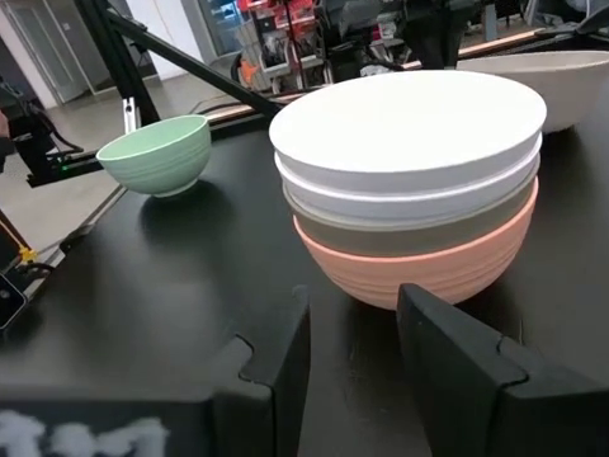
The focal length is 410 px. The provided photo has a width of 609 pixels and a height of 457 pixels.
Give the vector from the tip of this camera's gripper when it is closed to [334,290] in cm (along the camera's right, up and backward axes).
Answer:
(1.0, -2.8, -20.7)

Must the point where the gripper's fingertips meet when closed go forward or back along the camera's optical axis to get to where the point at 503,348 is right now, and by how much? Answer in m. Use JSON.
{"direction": "back", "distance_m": 0.040}

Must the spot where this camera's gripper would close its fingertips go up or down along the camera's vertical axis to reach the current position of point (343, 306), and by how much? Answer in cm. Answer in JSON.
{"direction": "down", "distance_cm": 3.7}

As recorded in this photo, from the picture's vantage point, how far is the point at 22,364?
0.346 m

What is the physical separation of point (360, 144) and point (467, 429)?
0.160m

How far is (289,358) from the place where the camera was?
69 millimetres

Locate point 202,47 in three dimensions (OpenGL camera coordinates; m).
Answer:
(-1.239, 2.193, -5.024)

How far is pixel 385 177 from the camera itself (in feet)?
0.581

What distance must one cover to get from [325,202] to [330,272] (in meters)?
0.050

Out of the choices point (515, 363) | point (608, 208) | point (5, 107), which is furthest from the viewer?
point (5, 107)

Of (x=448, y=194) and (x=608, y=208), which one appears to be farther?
(x=608, y=208)

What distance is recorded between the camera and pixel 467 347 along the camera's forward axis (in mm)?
69

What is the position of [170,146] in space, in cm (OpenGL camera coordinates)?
(-15.9, 9.7, -49.4)

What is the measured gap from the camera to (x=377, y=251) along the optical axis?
0.203 metres

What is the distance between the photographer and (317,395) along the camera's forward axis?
0.796 ft

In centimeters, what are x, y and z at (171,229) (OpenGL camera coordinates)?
(-15.4, -0.1, -48.3)

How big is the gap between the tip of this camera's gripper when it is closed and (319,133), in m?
0.137

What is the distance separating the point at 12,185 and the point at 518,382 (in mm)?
4747

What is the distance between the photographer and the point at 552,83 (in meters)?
0.355

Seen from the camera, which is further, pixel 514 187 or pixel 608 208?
pixel 608 208

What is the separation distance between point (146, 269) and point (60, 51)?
5.883 metres

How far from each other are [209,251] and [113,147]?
0.832ft

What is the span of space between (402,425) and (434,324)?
0.161 m

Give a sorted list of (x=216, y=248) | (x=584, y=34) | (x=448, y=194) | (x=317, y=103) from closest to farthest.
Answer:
(x=448, y=194)
(x=317, y=103)
(x=216, y=248)
(x=584, y=34)

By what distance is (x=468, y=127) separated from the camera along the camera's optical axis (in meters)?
0.204

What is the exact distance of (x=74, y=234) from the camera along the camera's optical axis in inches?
21.22
